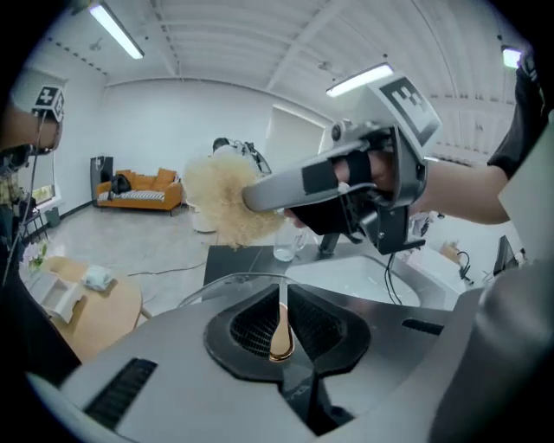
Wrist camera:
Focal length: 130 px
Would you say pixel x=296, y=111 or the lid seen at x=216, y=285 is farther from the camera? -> pixel x=296, y=111
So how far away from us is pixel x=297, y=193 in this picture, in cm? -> 10.6
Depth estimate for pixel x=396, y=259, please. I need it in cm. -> 51.4
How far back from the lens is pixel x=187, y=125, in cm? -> 185.6
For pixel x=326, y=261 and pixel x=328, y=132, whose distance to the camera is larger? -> pixel x=328, y=132
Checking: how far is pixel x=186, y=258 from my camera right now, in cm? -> 120.4
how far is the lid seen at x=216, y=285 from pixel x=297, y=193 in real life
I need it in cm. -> 24.1
